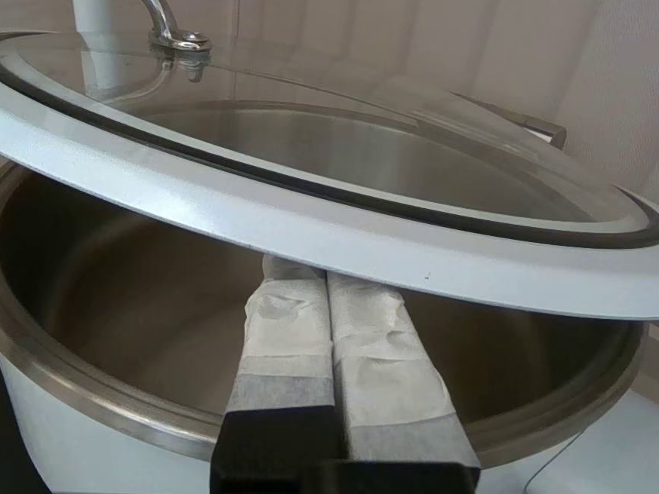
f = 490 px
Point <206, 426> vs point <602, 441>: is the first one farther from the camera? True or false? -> false
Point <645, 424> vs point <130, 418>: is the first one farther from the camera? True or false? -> true
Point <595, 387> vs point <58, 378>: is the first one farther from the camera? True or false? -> true
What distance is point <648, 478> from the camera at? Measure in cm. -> 16.8 centimeters
